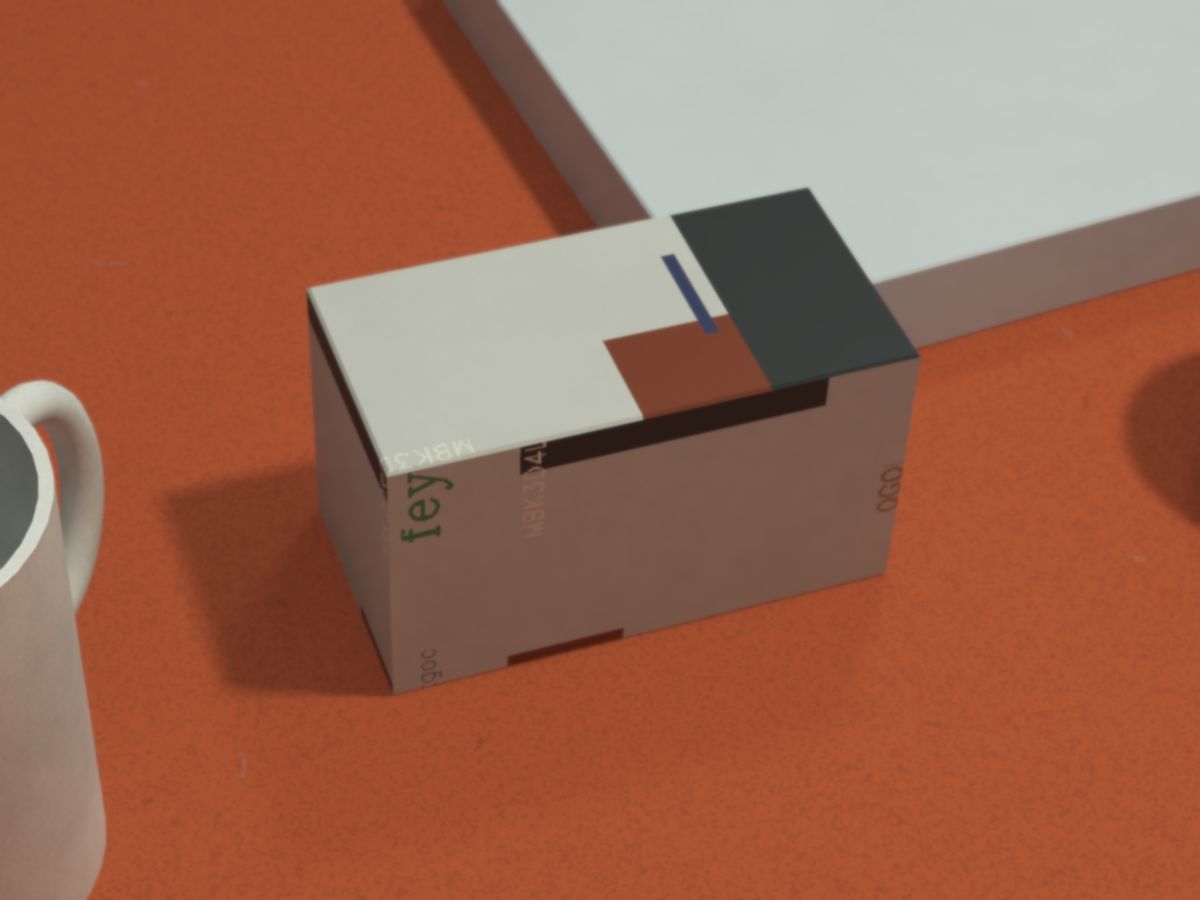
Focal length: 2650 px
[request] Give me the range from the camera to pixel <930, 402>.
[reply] 730 millimetres
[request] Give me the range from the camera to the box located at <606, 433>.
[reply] 610 millimetres
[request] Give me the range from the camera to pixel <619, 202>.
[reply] 756 millimetres
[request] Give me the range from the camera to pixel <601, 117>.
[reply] 767 millimetres
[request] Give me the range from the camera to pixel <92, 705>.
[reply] 642 millimetres
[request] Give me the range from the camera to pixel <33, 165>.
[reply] 791 millimetres
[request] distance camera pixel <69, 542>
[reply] 621 millimetres
